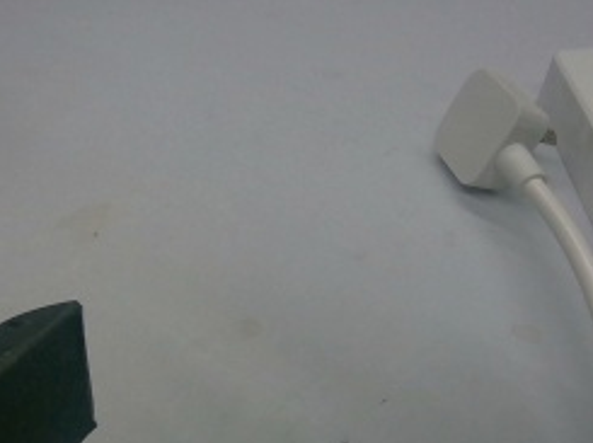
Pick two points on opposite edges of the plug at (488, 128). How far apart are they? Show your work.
Actual span ≈ 3.7 cm
Edges: (452, 172), (519, 92)
Span in pixels = sqrt((519 - 452)^2 + (172 - 92)^2) = 104 px
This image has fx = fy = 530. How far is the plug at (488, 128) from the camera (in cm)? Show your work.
Distance = focal length * actual span / span in pixels = 530 * 3.7 / 104 = 18.9 cm
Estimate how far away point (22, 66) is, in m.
0.30
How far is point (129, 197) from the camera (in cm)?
22.0
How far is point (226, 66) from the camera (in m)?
0.28
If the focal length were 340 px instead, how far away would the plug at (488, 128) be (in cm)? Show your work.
Distance = focal length * actual span / span in pixels = 340 * 3.7 / 104 = 12.1 cm
